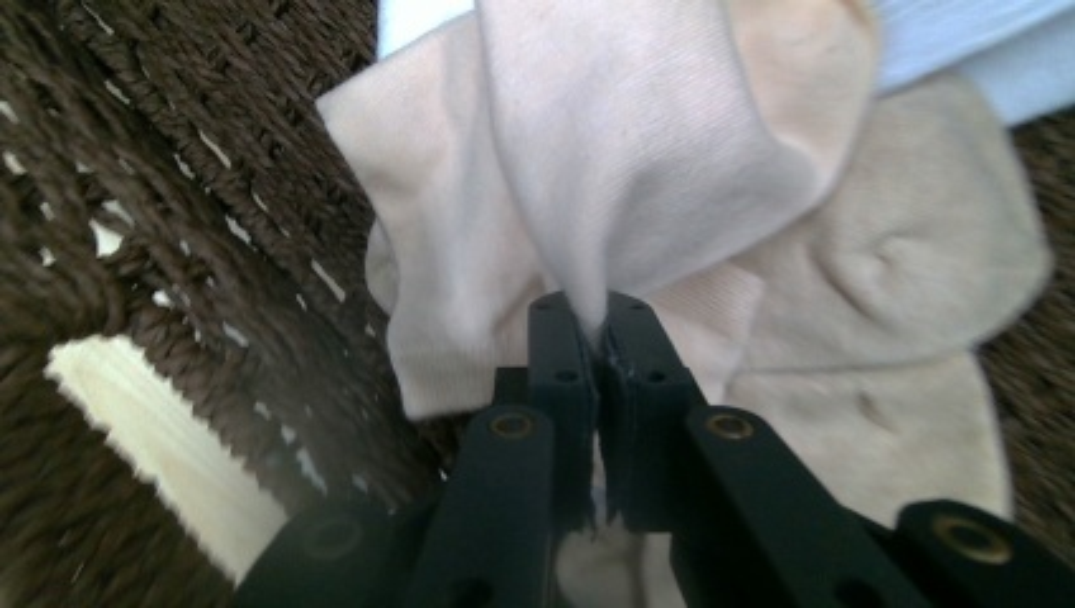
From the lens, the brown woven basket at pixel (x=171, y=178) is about 142 mm away.
